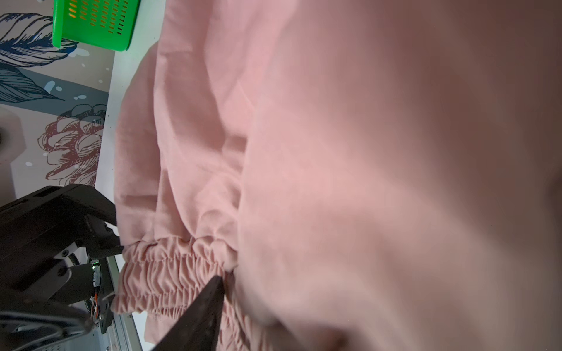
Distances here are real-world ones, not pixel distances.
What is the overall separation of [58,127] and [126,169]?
61.1cm

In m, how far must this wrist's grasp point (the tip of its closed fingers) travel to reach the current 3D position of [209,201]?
0.050

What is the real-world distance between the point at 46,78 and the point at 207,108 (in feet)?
2.175

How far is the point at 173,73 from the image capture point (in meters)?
0.106

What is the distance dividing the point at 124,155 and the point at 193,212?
0.074 m

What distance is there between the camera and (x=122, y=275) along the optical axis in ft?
0.419

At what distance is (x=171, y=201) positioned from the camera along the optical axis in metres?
0.117

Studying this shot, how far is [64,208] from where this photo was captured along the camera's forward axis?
0.163m

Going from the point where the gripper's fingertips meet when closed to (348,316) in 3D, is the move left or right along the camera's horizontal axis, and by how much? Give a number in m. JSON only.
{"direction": "right", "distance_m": 0.025}

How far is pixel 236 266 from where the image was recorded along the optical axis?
0.091 meters

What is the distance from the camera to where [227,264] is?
9.3 centimetres

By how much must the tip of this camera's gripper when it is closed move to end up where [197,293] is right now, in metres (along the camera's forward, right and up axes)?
(0.009, -0.042, -0.009)

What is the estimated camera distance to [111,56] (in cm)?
53.1

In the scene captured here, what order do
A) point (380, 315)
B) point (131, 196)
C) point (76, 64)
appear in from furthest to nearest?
1. point (76, 64)
2. point (131, 196)
3. point (380, 315)

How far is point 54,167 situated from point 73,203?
0.573 m

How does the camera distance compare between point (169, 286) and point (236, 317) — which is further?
point (169, 286)

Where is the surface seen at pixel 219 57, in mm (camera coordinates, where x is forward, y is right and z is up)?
(98, -30, 53)

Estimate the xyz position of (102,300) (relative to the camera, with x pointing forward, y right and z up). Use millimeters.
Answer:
(358, -324, -219)

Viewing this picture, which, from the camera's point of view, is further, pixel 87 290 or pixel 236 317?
pixel 87 290

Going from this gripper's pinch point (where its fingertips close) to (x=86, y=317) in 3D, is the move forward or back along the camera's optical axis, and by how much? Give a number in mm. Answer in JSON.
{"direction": "forward", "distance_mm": 19}

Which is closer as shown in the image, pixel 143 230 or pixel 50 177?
pixel 143 230

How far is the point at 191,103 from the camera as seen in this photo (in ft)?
0.329

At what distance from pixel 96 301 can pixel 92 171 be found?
0.379 meters

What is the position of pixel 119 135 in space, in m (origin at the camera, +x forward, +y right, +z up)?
(0.139, -0.113, 0.024)

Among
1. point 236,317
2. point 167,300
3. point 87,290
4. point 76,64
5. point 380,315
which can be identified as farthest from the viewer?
point 76,64

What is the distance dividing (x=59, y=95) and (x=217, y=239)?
68.6cm

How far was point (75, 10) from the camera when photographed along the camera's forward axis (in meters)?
0.312
